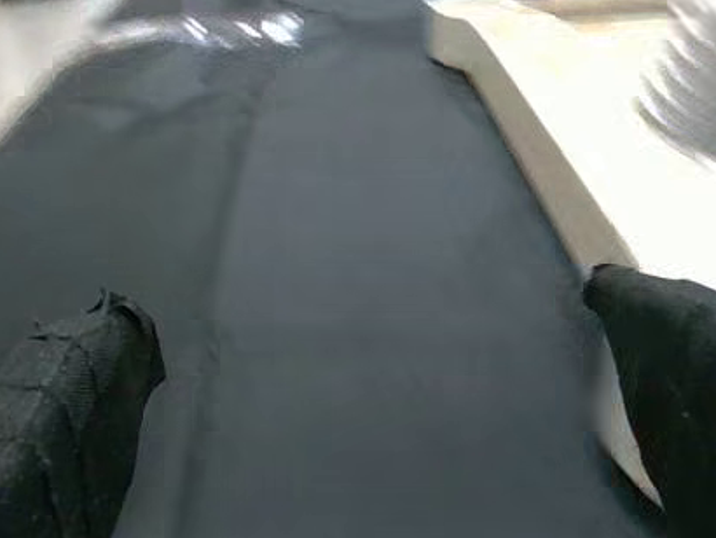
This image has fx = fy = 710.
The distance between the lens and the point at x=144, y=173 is 36.3 cm.
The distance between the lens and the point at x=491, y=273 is 29.2 cm.
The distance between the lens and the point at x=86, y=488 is 7.6 cm.
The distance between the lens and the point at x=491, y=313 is 27.2 cm.
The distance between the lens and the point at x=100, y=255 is 30.4 cm.
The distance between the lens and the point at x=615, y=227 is 26.0 cm.
